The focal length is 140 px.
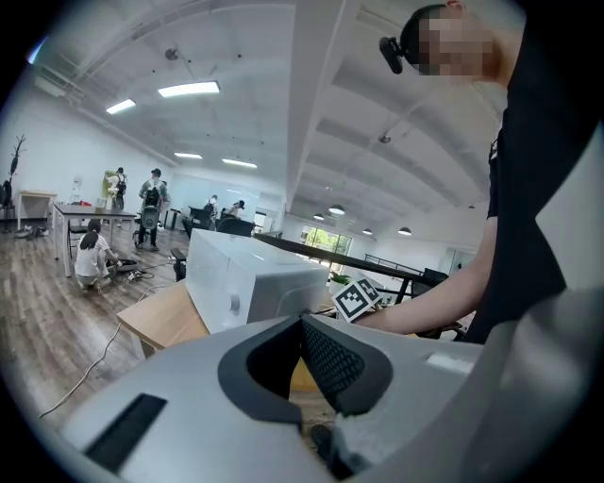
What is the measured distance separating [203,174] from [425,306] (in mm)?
6499

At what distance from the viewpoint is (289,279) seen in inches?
11.62

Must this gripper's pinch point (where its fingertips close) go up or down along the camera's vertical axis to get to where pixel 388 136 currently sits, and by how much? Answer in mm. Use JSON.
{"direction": "up", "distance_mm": 1690}

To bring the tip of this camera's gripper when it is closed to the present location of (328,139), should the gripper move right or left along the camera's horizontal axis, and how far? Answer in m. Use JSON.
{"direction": "right", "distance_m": 0.674}

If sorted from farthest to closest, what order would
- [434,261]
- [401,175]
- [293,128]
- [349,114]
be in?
[434,261]
[401,175]
[349,114]
[293,128]

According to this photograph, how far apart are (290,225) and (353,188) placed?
287.9cm

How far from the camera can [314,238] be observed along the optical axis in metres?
5.80

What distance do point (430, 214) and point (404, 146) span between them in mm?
3612

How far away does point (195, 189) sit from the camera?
4480 millimetres

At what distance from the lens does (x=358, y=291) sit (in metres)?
0.28

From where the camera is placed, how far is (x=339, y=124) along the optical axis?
256.2 cm

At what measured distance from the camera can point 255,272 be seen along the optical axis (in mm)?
236

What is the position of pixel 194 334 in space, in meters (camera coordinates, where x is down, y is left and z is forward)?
(0.255, 0.298, 0.306)

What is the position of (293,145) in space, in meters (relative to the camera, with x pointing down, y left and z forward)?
(-1.239, 0.106, 1.600)

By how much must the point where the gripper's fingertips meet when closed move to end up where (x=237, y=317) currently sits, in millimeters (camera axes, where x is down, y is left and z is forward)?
(88, 130, 132)

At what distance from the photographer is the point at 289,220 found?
570.5cm

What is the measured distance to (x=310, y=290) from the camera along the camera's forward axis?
1.245ft

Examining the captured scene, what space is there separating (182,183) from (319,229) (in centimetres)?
578.5

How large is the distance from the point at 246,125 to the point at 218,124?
2.977ft

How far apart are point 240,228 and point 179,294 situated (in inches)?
28.31

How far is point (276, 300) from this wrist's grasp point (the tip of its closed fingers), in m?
0.18

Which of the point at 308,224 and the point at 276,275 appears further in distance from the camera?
the point at 308,224

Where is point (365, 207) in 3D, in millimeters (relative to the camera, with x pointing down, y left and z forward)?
(-1564, -2742, 5713)

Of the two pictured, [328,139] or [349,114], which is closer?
[349,114]

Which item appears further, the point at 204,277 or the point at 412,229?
the point at 412,229

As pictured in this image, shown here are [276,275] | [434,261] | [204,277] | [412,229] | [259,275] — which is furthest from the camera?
[412,229]

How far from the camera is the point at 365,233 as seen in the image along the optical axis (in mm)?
6081
